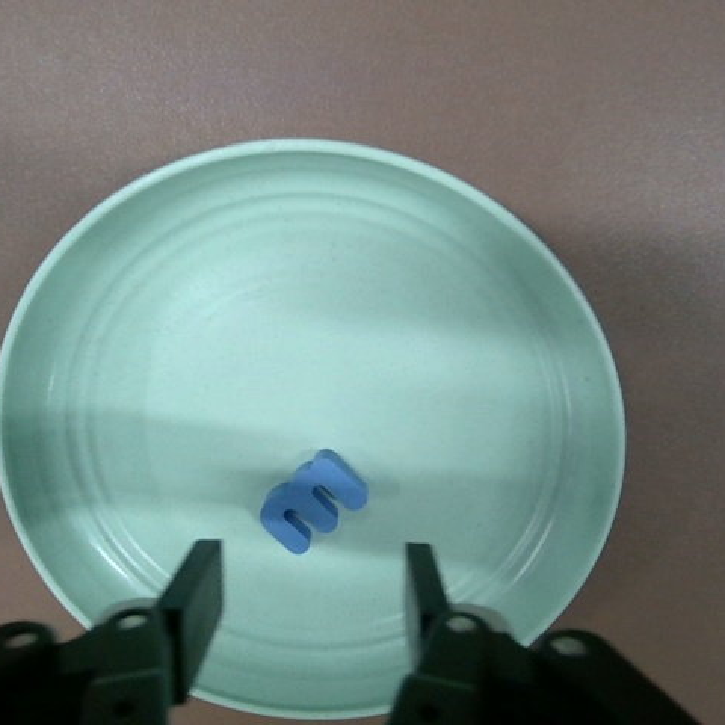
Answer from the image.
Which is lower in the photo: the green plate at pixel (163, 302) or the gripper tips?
The gripper tips
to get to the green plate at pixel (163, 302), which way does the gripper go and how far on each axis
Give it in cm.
5.1 cm left, then 8.1 cm up, then 3.5 cm forward
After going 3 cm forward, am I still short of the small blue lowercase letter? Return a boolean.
True
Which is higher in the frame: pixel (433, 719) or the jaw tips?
The jaw tips
